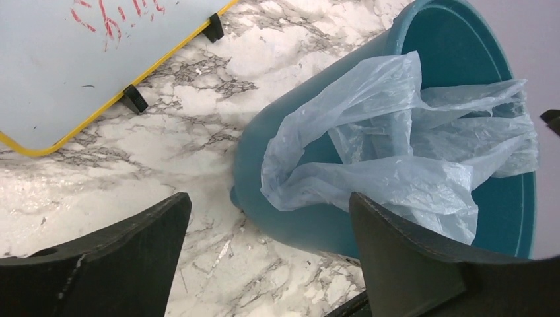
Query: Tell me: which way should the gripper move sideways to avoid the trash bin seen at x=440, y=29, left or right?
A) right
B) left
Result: B
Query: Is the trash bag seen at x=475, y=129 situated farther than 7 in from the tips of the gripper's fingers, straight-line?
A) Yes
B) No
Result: A
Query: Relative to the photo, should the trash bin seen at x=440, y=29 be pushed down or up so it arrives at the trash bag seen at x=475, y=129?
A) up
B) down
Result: B
